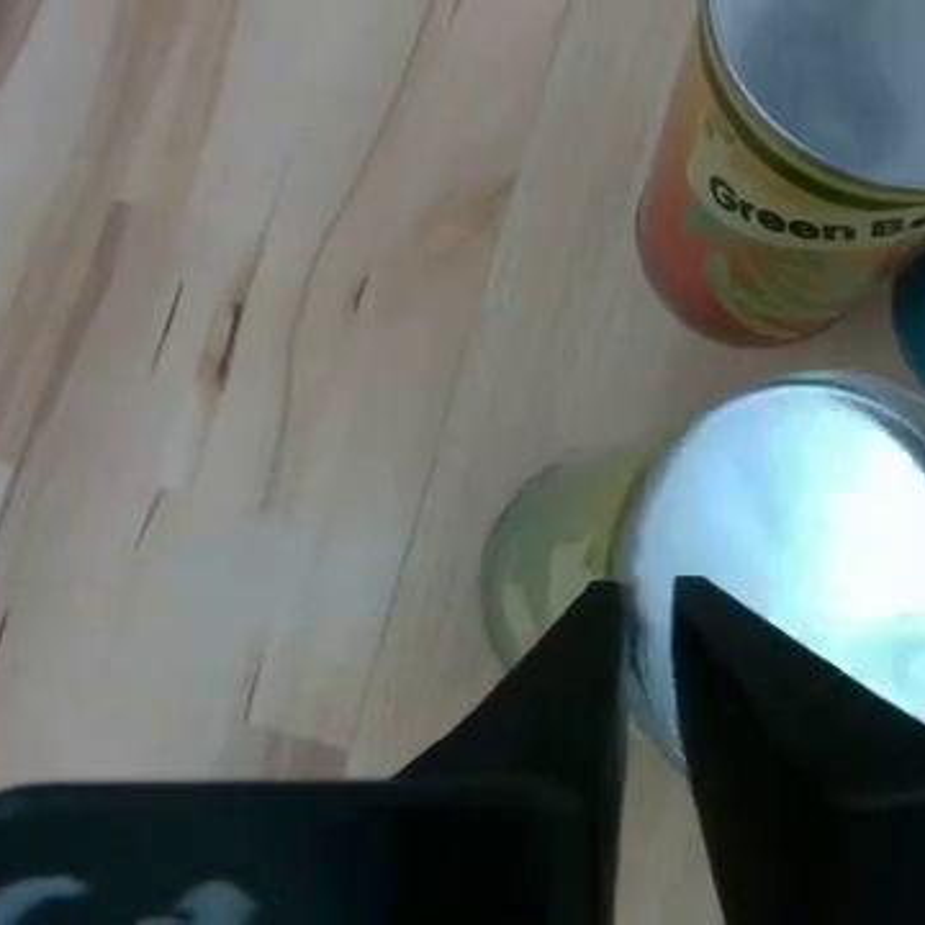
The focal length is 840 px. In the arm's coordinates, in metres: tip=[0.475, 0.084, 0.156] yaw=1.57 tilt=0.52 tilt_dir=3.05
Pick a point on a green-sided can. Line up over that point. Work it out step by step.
Green-sided can: pixel (820, 553)
Spot straight below the gripper: (580, 615)
Gap right in the picture ≈ 0.025 m
Gap up in the picture ≈ 0.009 m
Picture right, in the arm's axes = (cos(yaw), sin(yaw)) = (cos(1.57), sin(1.57)) = (0.001, 1.000)
Picture up, in the arm's axes = (-sin(yaw), cos(yaw)) = (-1.000, 0.001)
Move = gap right × picture right + gap up × picture up = 0.025 × (0.001, 1.000) + 0.009 × (-1.000, 0.001) = (-0.009, 0.025) m
Goal = tip + move = (0.475, 0.084) + (-0.009, 0.025) = (0.466, 0.109) m
Distance to move = √((-0.009)² + 0.025²) = 0.027 m
Lined up already (within 0.02 m)? 0.027 ≥ 0.02, so no
